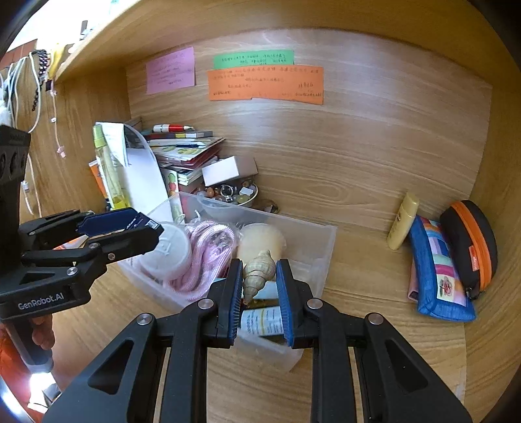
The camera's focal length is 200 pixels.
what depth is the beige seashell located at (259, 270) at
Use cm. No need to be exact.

approximately 11 cm

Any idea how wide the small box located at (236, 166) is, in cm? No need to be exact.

approximately 3 cm

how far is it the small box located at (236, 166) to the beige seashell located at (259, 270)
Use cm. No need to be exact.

approximately 23 cm

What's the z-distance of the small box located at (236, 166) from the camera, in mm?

approximately 309 mm

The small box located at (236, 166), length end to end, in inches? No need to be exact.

approximately 4 in

